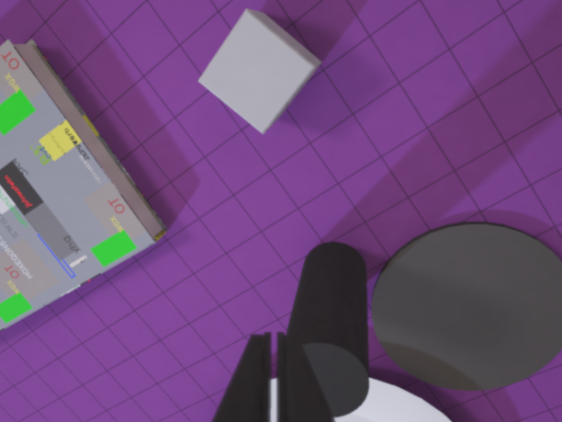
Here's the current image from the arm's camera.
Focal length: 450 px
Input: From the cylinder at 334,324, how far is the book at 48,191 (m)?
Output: Measured in 3D, the distance from the cylinder at 334,324 to the book at 48,191 is 0.171 metres.
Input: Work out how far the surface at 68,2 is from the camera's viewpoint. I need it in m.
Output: The surface at 68,2 appears at a camera distance of 0.226 metres.
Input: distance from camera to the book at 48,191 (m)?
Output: The scene depth at the book at 48,191 is 0.246 metres.
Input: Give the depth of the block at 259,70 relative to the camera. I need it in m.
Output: Along the camera's viewing axis, the block at 259,70 is 0.187 metres out.
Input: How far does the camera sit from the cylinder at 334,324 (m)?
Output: The picture puts the cylinder at 334,324 at a depth of 0.178 metres.
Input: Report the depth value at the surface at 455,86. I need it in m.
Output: In camera coordinates, the surface at 455,86 has a depth of 0.211 metres.
